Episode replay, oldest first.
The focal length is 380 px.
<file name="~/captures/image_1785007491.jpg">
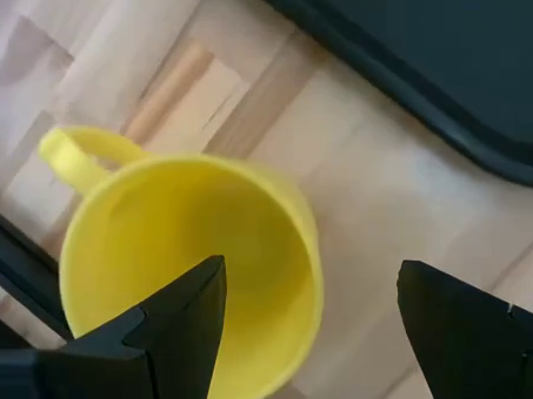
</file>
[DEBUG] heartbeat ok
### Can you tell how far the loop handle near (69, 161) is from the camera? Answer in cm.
16.6

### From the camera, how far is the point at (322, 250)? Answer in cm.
21.2

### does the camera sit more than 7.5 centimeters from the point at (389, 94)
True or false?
True

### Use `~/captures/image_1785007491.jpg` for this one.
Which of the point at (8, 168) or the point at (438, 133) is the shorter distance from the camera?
point at (438, 133)

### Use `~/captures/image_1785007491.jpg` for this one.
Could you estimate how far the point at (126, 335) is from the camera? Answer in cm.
6.3

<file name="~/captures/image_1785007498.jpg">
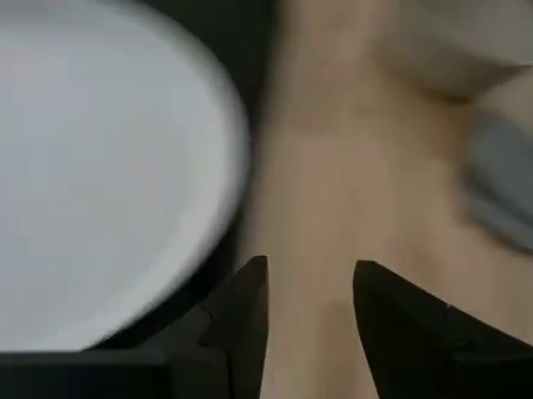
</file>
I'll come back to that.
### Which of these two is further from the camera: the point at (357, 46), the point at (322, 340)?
point at (357, 46)

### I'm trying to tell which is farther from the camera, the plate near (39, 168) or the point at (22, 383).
plate near (39, 168)

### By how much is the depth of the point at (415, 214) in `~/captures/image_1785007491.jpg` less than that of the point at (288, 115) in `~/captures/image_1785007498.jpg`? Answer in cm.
10.0

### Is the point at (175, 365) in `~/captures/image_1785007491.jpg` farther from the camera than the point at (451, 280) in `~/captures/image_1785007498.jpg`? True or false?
False

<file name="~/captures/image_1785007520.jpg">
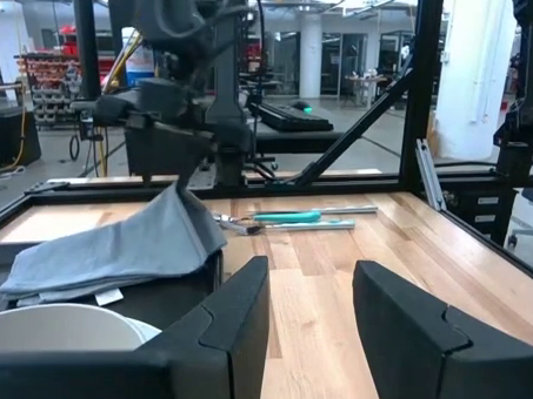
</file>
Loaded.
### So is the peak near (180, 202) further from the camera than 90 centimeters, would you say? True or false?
False

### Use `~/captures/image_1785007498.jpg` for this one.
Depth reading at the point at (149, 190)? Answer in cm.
22.9

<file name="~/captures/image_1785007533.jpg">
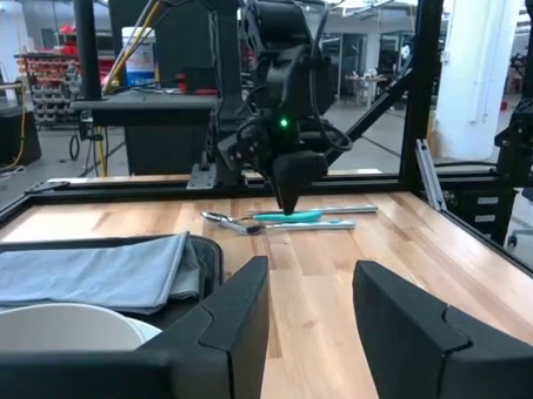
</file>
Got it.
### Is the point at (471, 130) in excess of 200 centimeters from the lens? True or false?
True

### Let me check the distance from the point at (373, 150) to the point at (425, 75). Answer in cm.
284.4

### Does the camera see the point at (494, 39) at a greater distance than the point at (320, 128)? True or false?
True

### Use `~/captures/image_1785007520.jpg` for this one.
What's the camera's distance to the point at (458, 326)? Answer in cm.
6.5

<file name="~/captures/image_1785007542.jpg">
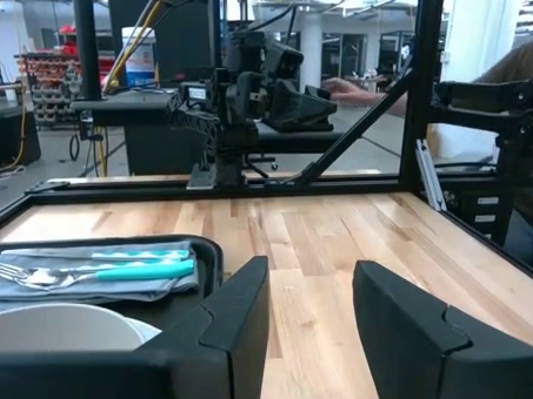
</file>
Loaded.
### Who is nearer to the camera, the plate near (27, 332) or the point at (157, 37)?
plate near (27, 332)

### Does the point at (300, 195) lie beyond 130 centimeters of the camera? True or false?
False

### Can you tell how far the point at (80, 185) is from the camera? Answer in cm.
72.5

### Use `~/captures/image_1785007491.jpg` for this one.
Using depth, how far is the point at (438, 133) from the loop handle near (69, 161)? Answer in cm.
16.7

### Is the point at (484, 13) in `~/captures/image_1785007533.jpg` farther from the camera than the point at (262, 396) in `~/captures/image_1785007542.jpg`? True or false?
True

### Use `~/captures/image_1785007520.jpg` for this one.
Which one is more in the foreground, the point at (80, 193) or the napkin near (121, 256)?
napkin near (121, 256)

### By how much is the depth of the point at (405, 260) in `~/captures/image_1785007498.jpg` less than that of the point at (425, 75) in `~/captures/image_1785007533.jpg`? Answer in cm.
40.2

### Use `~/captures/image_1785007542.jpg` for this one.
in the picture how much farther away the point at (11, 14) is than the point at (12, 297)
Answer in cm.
409.1

